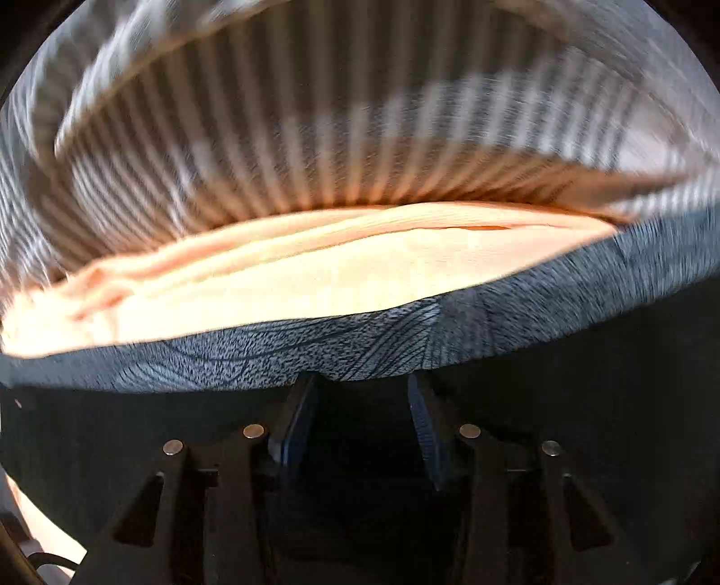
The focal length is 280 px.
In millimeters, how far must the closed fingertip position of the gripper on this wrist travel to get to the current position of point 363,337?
21

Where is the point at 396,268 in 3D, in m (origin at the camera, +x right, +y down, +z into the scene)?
(0.017, -0.019, 0.134)

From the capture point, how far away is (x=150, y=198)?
0.323 ft

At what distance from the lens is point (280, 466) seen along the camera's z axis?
0.075 metres

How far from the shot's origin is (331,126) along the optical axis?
8.3 centimetres

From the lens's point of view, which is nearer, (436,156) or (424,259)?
(436,156)

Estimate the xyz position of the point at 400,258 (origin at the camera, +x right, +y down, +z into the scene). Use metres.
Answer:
(0.019, -0.024, 0.133)

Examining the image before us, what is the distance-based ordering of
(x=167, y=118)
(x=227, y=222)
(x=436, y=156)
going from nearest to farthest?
(x=167, y=118)
(x=436, y=156)
(x=227, y=222)

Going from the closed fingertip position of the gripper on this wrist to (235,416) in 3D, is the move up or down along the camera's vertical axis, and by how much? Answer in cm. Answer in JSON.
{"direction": "down", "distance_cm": 2.5}

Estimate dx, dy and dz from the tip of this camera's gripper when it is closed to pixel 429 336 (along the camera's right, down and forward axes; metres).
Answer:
(0.035, -0.020, 0.006)

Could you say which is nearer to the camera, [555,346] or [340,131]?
[340,131]

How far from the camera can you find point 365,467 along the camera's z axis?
4.46 inches

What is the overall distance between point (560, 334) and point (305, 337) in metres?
0.149

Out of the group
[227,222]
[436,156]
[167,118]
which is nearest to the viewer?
[167,118]

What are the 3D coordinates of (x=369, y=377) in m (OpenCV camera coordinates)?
(0.004, 0.035, 0.136)

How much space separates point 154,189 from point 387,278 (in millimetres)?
124

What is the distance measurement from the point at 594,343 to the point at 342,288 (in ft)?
0.533

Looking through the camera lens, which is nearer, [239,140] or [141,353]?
[239,140]

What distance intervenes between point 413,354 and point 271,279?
8.1 cm

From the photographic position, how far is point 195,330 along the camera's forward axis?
14.0cm

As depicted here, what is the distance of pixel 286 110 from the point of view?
7.4 cm

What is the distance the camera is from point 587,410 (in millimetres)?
113

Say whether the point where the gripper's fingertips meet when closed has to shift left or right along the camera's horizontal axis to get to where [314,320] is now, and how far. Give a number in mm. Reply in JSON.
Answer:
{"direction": "left", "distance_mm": 23}

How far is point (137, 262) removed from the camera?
0.128 meters

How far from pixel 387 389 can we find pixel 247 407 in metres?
0.075

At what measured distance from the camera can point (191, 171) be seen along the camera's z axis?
0.092 m
